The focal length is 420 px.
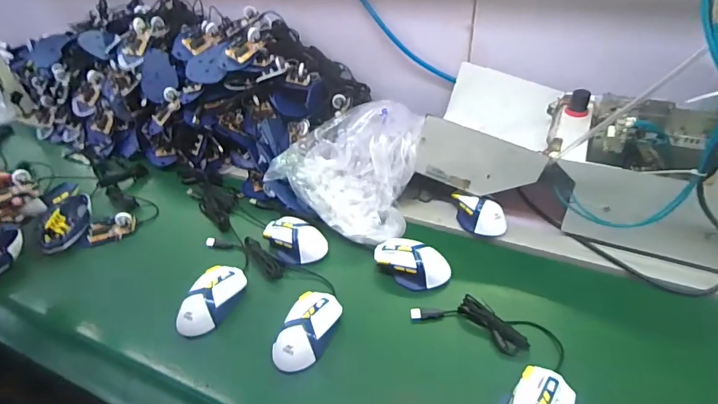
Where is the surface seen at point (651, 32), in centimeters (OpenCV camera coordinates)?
(46.5, -26.9, 66.4)

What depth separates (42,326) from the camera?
719mm

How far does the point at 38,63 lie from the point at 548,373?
1.398 metres

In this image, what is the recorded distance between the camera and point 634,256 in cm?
67.7

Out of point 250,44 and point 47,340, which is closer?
point 47,340

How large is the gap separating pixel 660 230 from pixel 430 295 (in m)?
0.368

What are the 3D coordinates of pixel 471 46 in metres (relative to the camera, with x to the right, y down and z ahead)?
(0.226, -0.312, 0.837)

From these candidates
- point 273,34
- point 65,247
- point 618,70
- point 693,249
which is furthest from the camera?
point 273,34

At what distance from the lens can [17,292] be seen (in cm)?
77.9

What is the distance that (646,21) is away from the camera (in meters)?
0.659

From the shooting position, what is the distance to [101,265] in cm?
80.7

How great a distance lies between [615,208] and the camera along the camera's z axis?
642 millimetres

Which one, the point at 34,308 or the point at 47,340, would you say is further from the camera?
the point at 34,308

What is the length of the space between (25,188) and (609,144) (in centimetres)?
105.1

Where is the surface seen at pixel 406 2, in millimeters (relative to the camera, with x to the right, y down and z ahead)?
(95, -403, 842)

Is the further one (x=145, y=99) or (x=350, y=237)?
(x=145, y=99)

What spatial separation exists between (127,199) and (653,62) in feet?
3.334

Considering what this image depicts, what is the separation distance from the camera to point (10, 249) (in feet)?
2.634

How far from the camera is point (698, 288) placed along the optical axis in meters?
0.632

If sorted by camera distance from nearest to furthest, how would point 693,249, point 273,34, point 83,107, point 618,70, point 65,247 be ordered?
1. point 693,249
2. point 618,70
3. point 65,247
4. point 273,34
5. point 83,107

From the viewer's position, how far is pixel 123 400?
1.875ft

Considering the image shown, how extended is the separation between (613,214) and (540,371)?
280 mm

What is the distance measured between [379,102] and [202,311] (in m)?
0.535
